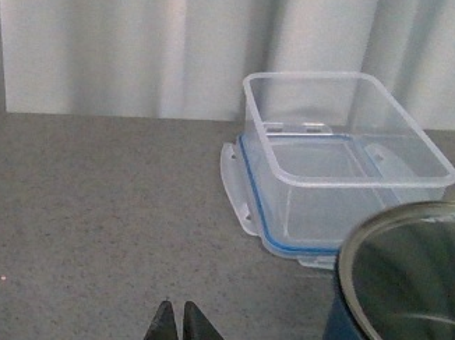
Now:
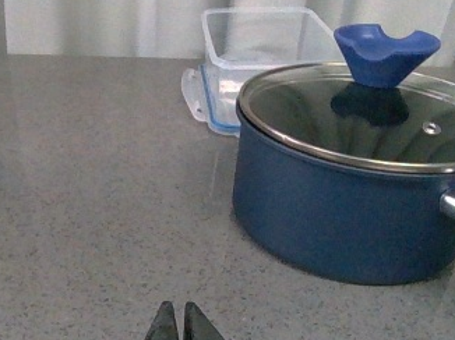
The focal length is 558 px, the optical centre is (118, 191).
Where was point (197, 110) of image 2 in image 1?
[246, 218]
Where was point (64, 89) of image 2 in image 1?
[78, 172]
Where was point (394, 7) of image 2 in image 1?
out of view
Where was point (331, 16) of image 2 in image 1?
[388, 70]
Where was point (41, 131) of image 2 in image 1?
[54, 248]
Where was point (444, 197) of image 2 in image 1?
out of view
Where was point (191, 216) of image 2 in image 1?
out of view
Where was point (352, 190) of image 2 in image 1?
out of view
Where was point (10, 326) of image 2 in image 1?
out of view
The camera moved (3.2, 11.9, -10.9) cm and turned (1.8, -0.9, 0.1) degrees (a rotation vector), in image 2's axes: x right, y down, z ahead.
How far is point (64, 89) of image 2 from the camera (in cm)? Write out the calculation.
Match in image 1: (78, 172)
Lens distortion: small
Corrected for the turn = (78, 172) rotated by (-1.8, 0.9, -0.1) degrees = (87, 190)
Parallax in y = 190 - 89 = 101 px
Pixels from centre = 190 - 191 = -1 px
Depth = (focal length * move down - pixels from centre * move ahead) / parallax = (558 * 11.9 - (-1) * (-10.9)) / 101 = (6640.2 - 10.9) / 101 = 6629.3 / 101 = 65.6 cm
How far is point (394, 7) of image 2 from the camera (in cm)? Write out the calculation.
Match in image 1: out of view, so can't triangulate
Depth ~ 70.3 cm
